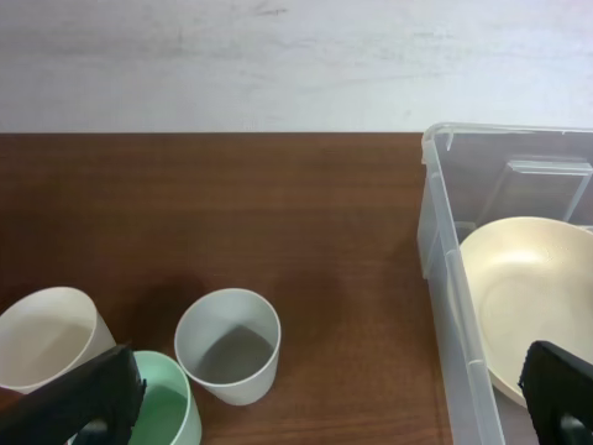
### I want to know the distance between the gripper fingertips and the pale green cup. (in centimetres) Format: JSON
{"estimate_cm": 29.7}

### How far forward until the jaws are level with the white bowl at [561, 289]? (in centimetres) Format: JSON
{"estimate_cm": 25.6}

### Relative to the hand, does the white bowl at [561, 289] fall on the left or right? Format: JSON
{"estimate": "right"}

